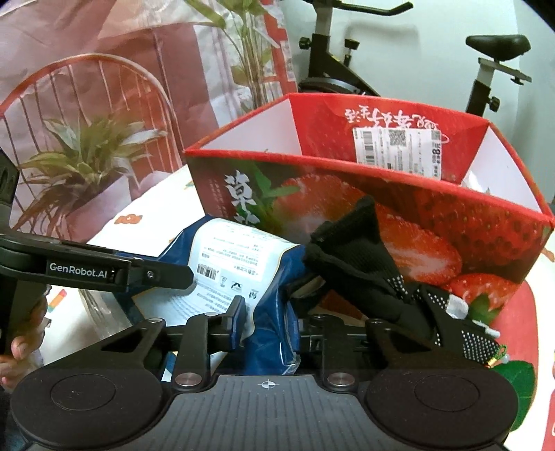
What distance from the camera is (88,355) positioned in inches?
2.40

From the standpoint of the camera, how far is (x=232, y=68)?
0.53 m

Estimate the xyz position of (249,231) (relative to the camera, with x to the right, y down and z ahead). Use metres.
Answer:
(-0.012, -0.008, 0.186)

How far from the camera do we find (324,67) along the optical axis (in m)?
0.74

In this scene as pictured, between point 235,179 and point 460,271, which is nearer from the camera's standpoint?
point 460,271

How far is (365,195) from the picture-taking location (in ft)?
0.50

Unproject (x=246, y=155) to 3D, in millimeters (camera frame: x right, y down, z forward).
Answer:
(-15, -63, 182)

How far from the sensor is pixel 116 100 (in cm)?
33.8

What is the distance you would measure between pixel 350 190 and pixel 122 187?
0.41m

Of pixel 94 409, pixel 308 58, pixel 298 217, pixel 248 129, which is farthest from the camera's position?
pixel 308 58

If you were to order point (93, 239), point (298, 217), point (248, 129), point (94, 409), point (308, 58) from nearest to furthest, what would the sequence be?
point (94, 409)
point (298, 217)
point (248, 129)
point (93, 239)
point (308, 58)

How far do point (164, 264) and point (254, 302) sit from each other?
0.202 ft

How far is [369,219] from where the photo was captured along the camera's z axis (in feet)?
0.45

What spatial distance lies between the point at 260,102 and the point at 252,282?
0.63 m

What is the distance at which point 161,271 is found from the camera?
5.97 inches

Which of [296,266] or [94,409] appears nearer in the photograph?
[94,409]

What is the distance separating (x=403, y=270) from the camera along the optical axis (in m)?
0.17

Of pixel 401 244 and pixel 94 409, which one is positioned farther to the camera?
pixel 401 244

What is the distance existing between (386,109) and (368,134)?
0.05 meters

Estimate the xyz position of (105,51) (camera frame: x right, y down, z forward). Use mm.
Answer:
(-265, -316, 276)

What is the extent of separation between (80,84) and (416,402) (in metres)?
0.49

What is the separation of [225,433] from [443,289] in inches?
7.19

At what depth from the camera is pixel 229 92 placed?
0.55m
